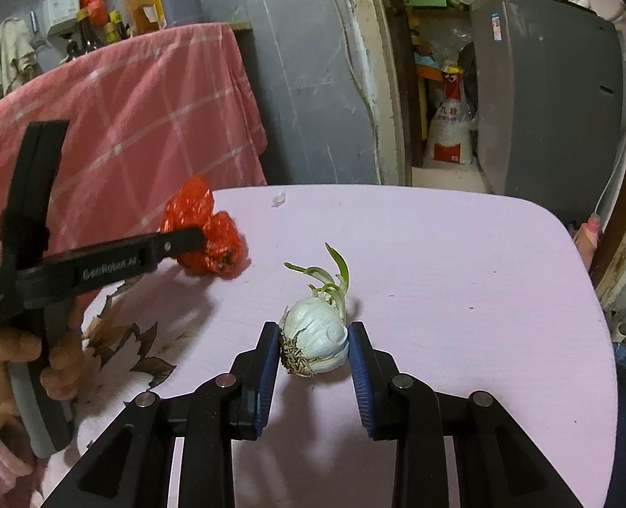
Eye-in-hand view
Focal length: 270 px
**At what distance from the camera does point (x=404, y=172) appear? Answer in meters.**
Roughly 0.569 meters from the viewpoint.

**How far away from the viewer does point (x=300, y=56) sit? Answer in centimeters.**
Around 41.9 centimeters.

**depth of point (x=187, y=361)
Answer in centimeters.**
15.3 centimeters.

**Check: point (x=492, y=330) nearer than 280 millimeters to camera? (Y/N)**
Y.

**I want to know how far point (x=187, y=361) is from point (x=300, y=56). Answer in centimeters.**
Looks like 52.7 centimeters.

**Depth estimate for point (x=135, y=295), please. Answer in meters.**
The depth is 0.215 meters.

